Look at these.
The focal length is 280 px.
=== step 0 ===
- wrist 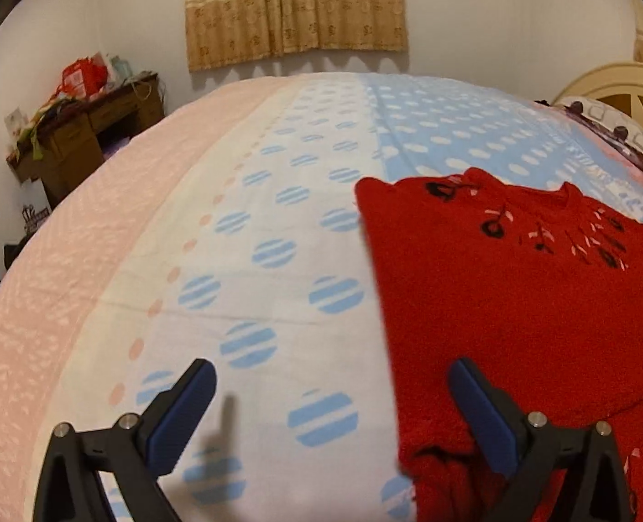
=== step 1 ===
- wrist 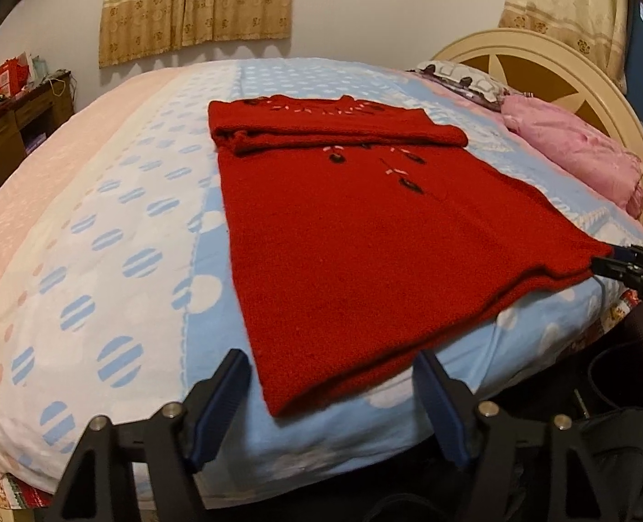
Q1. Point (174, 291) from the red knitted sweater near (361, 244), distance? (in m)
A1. 0.116 m.

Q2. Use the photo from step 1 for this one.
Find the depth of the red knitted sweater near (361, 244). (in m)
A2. 0.171 m.

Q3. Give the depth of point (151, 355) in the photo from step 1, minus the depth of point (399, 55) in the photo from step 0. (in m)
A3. -1.358 m.

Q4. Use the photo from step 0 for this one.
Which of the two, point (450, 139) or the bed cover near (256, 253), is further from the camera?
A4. Point (450, 139).

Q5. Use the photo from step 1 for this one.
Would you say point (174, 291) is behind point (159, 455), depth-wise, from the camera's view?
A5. Yes.

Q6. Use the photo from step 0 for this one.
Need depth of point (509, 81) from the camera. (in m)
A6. 1.392 m.

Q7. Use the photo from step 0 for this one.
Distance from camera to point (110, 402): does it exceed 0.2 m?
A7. No.

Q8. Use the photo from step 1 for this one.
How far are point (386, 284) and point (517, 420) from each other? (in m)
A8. 0.097 m.

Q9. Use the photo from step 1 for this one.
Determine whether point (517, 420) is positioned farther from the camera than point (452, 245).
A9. No.

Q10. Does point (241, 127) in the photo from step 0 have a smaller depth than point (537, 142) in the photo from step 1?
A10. Yes.

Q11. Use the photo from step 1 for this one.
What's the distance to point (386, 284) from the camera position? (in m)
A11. 0.145 m.

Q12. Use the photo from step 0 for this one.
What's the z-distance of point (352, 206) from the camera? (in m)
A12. 0.221 m.

